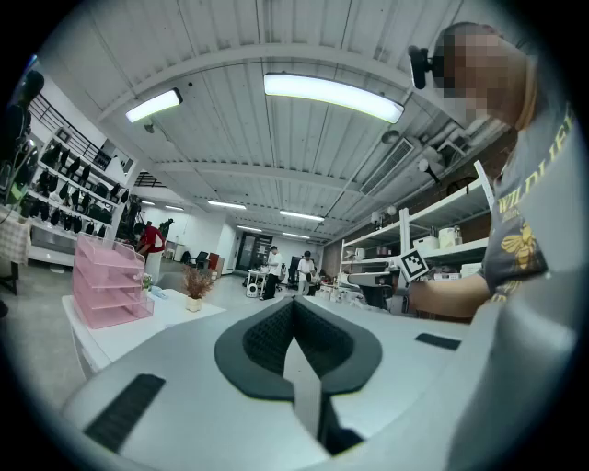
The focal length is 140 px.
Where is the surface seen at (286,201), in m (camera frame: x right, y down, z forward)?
(-0.145, -0.845, 3.783)

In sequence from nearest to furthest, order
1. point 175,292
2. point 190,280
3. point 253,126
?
point 190,280 → point 175,292 → point 253,126

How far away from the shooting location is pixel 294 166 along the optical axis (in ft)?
7.70

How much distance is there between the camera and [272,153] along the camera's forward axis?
82.93 inches

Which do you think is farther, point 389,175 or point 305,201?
point 305,201

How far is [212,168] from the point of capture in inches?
96.55

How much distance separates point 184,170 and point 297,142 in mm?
2572

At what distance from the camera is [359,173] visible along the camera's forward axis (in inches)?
86.26

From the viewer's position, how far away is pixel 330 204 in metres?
3.55

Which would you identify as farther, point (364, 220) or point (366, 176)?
point (364, 220)

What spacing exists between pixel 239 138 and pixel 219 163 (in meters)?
0.90

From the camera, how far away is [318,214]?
435.6 cm

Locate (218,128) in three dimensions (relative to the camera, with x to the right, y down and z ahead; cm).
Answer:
(-110.0, -155.2, 165.5)

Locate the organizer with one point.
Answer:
(110, 292)

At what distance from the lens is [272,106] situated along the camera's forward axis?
51.43 inches

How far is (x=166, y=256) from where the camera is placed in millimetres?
4401

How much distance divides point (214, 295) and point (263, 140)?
359.0 cm

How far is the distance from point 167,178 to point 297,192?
3.78m
